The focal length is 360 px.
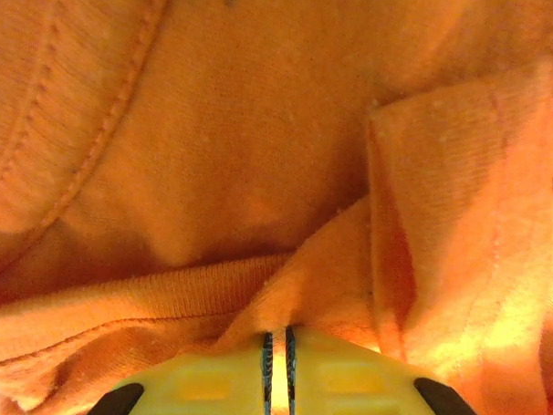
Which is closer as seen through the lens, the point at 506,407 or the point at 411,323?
the point at 411,323

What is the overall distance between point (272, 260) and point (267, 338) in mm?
19

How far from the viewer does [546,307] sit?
8.5 cm

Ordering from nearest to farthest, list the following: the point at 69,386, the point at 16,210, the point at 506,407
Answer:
the point at 16,210, the point at 69,386, the point at 506,407

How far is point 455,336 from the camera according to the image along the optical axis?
8.4 centimetres

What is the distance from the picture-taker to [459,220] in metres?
0.066

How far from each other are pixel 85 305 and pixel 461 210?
7.1 cm

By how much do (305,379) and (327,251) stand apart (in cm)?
2.6

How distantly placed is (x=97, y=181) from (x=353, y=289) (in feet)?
0.190

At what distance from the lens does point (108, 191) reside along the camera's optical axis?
62 millimetres

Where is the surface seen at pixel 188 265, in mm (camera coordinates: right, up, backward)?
(-19, -13, -78)

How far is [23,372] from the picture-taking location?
0.228 feet

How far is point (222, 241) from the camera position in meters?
0.077

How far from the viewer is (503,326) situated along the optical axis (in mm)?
85

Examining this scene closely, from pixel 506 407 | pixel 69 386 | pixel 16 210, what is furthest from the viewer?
pixel 506 407

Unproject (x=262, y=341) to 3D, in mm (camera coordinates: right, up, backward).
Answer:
(-3, -30, -81)

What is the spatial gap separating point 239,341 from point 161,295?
0.065 feet

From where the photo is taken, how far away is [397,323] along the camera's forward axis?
0.275ft

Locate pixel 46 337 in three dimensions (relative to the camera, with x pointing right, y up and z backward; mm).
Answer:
(-43, -24, -66)

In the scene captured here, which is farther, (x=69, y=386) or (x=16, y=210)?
(x=69, y=386)

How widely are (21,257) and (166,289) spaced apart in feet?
0.091

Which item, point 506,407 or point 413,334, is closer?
point 413,334

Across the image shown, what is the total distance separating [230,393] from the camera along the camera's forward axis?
60 mm
